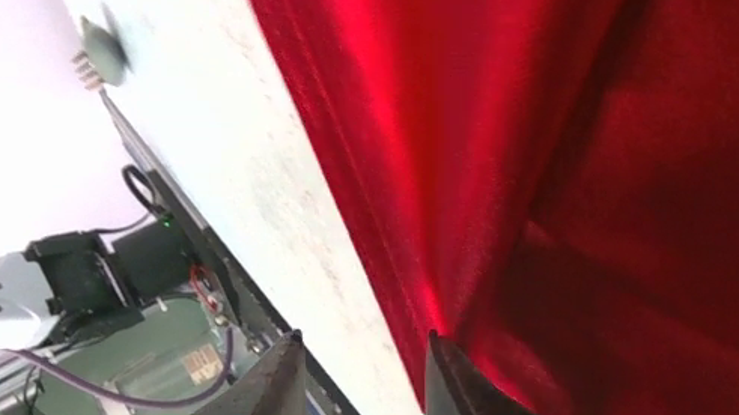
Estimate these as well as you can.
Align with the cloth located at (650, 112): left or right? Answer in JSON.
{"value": "right"}

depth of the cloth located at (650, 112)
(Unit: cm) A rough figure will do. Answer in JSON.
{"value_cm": 8}

